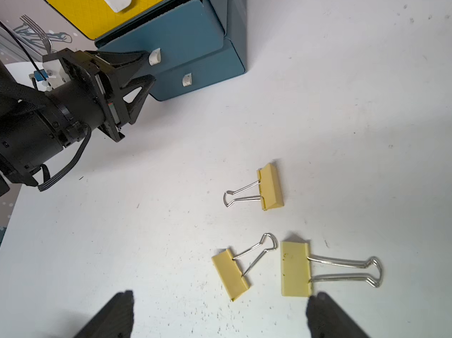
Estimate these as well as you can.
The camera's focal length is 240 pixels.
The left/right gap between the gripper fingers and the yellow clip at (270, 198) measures 6.3 cm right.
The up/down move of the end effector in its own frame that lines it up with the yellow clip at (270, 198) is 7.6 cm down.
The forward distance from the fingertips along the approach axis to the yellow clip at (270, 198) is 18.6 cm.
